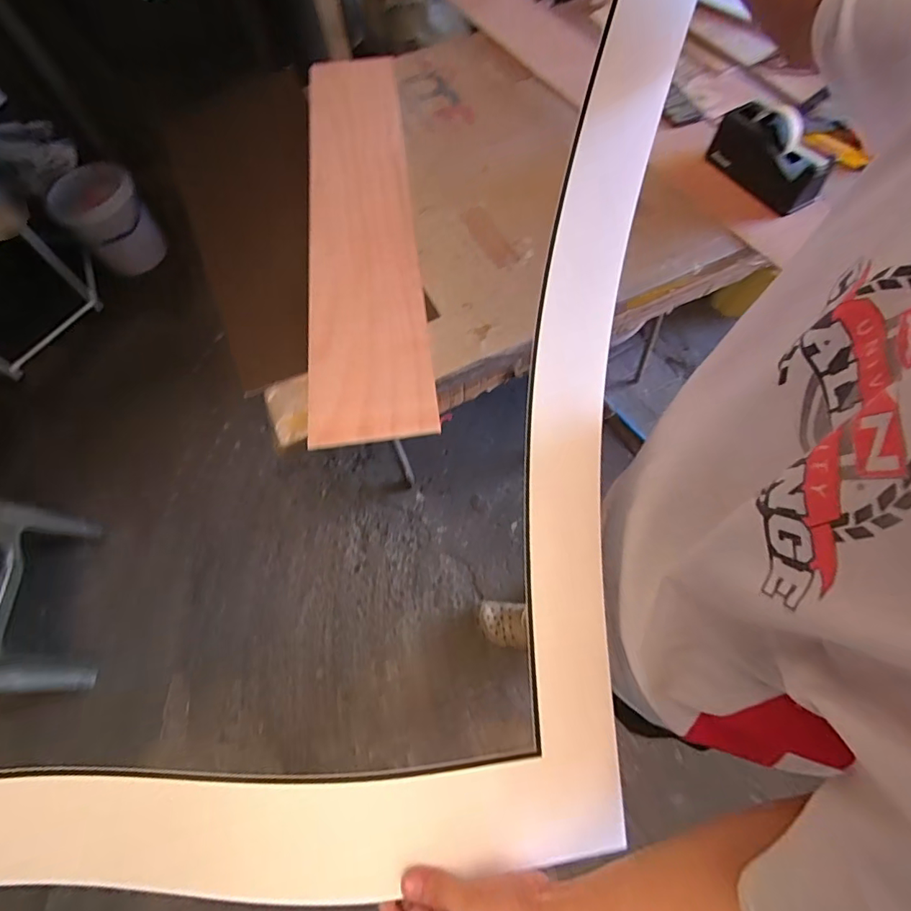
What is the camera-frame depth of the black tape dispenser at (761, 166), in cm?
88.2
